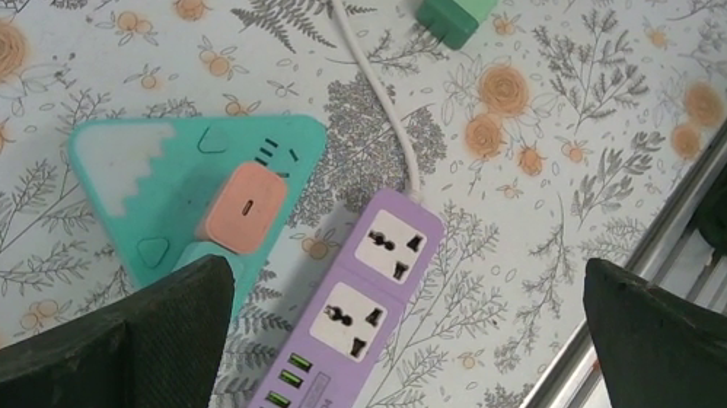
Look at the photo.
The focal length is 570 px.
Question: After a pan to centre the salmon-pink plug at (242, 210) that goes twice as far as needed, on which side of centre does the salmon-pink plug at (242, 210) end up, right or left?
Answer: right

Question: Imagine showing someone this image flipped left-to-right; which object would they see farther left, the salmon-pink plug at (242, 210) or the teal triangular socket block at (130, 174)?
Answer: the salmon-pink plug

Question: For an arm entering from the left edge of the camera's view, which of the purple power strip at (356, 327) or the teal triangular socket block at (130, 174) is first in line?
Answer: the teal triangular socket block

